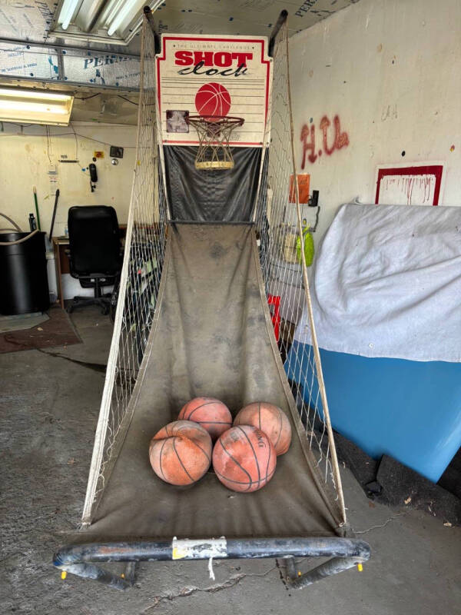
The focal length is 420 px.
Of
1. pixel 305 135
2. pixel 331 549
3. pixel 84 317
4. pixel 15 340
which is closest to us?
pixel 331 549

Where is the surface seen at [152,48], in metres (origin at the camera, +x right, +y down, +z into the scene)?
(-0.47, -1.56, 2.54)

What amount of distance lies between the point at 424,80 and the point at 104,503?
7.49ft

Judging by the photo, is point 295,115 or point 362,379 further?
point 295,115

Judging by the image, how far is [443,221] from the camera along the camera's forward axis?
6.30 ft

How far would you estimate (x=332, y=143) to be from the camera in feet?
9.13

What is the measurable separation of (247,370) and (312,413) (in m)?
0.70

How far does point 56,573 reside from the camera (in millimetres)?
1559

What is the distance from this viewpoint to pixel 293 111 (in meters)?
3.23

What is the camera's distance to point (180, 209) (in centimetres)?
278

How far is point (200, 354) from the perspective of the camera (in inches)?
85.5

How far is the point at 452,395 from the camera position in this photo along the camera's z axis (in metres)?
1.83

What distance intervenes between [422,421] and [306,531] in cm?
96

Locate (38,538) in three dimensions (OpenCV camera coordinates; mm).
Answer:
(-775, 933, 1705)

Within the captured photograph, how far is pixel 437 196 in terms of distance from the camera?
201 centimetres

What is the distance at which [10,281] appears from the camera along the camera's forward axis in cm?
431

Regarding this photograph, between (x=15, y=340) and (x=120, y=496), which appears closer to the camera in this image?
(x=120, y=496)

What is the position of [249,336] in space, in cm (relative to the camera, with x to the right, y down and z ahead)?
(10, 15, 216)

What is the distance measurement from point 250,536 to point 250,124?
235cm

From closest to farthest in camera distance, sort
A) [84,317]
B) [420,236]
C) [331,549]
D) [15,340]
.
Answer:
[331,549] → [420,236] → [15,340] → [84,317]

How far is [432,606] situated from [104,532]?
115 centimetres

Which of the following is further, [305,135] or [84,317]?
[84,317]

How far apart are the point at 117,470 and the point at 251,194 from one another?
1.93 metres
